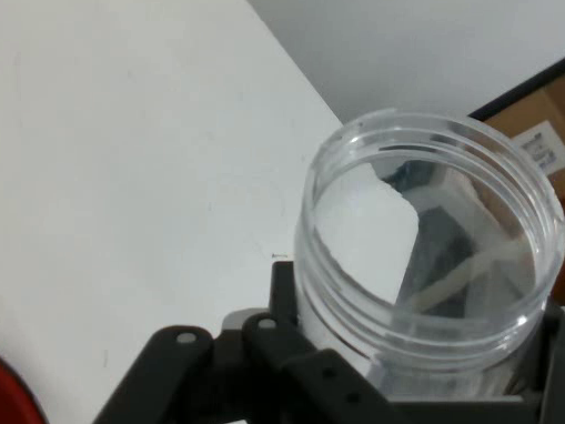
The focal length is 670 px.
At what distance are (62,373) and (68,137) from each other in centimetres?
17.6

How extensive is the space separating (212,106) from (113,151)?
141mm

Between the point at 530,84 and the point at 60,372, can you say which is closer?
the point at 60,372

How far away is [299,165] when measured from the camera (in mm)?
693

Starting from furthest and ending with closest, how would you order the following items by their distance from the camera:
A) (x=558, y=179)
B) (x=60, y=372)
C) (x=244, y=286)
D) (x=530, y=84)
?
(x=558, y=179) > (x=530, y=84) > (x=244, y=286) > (x=60, y=372)

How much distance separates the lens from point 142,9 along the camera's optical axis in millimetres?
622

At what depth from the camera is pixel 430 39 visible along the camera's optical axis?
3.509ft

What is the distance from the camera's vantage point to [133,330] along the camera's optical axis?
1.505 feet

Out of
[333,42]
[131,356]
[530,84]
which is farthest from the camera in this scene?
[333,42]

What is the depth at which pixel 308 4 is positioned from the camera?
1.103 meters

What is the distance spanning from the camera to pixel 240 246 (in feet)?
1.876

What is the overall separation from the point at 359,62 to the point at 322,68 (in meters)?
0.066

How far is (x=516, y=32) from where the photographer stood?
1.023 meters

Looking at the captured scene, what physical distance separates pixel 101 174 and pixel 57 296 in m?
0.108

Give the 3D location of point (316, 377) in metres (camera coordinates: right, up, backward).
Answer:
(0.006, -0.029, -0.116)

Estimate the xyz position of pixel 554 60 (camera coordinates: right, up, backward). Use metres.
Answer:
(0.416, 0.232, -1.033)

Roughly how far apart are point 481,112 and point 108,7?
49.4 cm

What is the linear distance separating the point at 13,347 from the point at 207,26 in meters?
0.403

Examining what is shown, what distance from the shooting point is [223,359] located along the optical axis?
0.143m

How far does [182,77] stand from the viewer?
621mm

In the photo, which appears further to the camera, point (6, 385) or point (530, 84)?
point (530, 84)

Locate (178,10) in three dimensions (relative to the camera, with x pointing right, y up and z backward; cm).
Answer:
(-10.2, 19.7, -66.1)

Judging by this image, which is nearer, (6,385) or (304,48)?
(6,385)
